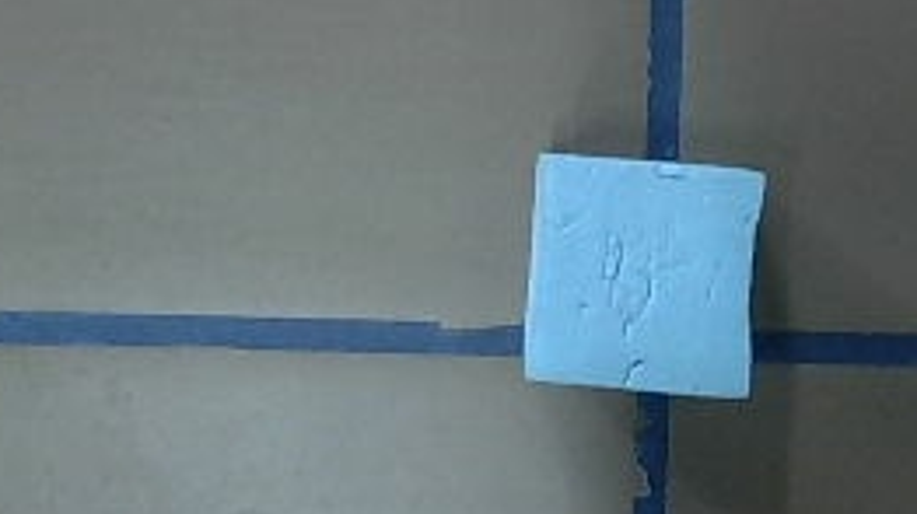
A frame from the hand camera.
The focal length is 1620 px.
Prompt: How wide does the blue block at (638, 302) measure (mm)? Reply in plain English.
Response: In reality, the blue block at (638, 302) is 56 mm wide.

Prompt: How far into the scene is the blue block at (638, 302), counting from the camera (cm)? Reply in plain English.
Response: The blue block at (638, 302) appears at a camera distance of 41.9 cm.

